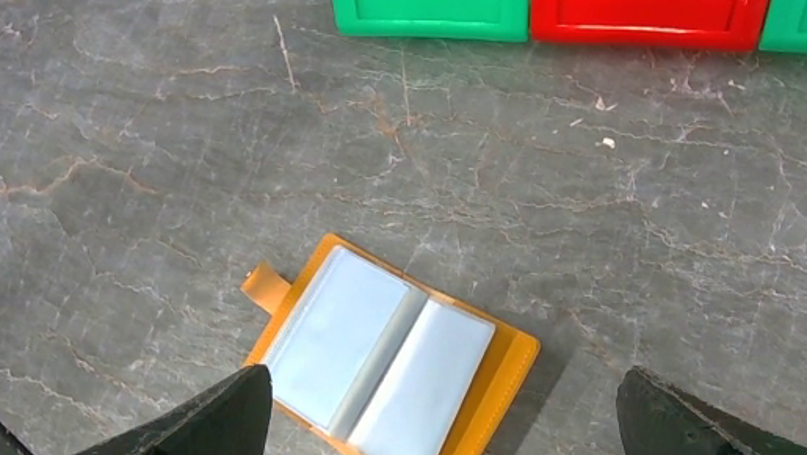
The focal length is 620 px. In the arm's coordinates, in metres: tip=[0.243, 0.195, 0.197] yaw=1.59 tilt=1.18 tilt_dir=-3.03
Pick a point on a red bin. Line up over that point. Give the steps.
Red bin: at (701, 19)
Going straight down, the gripper lands at: (524, 438)
Offset right in the picture ~ 0.106 m
Offset up in the picture ~ 0.206 m
Picture right, in the arm's axes = (cos(yaw), sin(yaw)) = (cos(1.59), sin(1.59)) = (-0.019, 1.000)
Picture up, in the arm's axes = (-sin(yaw), cos(yaw)) = (-1.000, -0.019)
Move = offset right * picture right + offset up * picture up = 0.106 * (-0.019, 1.000) + 0.206 * (-1.000, -0.019) = (-0.208, 0.102) m
New position = tip + move = (0.243, 0.195) + (-0.208, 0.102) = (0.035, 0.297) m
Length of the move = sqrt((-0.208)**2 + 0.102**2) = 0.232 m
Lined up to begin with (within 0.02 m)? 0.232 >= 0.02, so no
